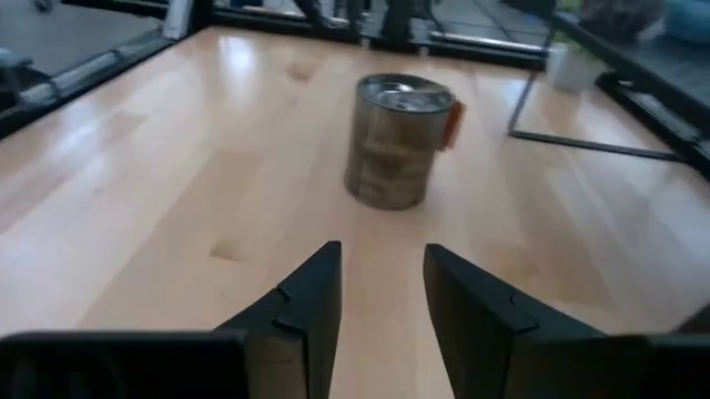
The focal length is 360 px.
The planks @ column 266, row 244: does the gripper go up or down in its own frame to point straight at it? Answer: It's down.
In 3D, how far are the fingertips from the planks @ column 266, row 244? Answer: 17.0 centimeters from the fingertips.
